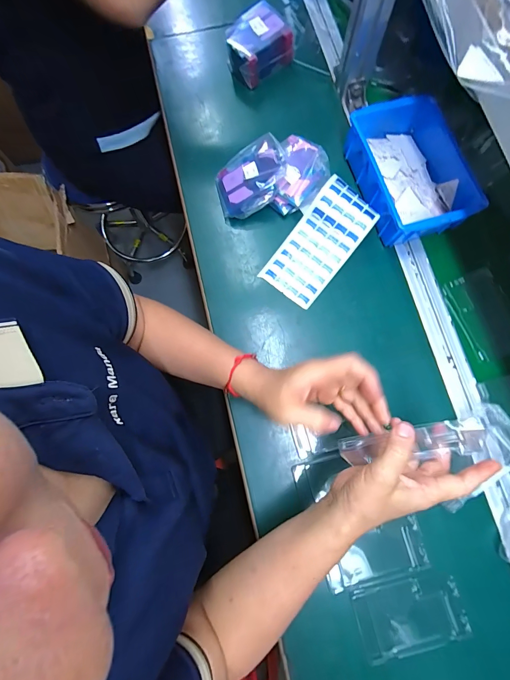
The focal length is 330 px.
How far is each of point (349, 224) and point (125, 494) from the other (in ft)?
1.411

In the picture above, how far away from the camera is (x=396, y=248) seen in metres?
0.495

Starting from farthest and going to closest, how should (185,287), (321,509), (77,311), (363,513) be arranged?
(185,287) > (321,509) > (363,513) > (77,311)

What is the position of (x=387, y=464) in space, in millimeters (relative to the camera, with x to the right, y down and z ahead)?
(117, 109, 288)

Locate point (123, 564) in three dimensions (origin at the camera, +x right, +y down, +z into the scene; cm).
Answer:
(-9.1, 15.5, 22.6)

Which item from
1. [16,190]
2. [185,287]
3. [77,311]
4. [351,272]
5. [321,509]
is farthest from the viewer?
[185,287]

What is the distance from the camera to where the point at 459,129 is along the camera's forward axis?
531mm

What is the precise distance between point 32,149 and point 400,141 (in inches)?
52.36

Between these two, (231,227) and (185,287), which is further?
(185,287)

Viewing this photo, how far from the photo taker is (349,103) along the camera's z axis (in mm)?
550

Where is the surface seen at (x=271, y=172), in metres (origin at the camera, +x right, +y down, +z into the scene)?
(0.024, -0.239, 0.469)

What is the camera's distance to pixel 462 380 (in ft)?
1.502

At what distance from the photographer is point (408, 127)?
1.718 ft

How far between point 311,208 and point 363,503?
38.8 centimetres

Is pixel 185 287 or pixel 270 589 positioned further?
pixel 185 287

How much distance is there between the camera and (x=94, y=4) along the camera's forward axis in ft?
1.402

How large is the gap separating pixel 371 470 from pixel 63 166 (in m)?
0.879

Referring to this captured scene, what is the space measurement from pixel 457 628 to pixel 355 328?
0.379 meters

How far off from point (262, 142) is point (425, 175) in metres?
0.255

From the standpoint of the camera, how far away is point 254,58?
517 mm

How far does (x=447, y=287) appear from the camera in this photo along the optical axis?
480mm

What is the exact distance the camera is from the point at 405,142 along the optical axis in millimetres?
523

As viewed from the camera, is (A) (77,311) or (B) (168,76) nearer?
(A) (77,311)
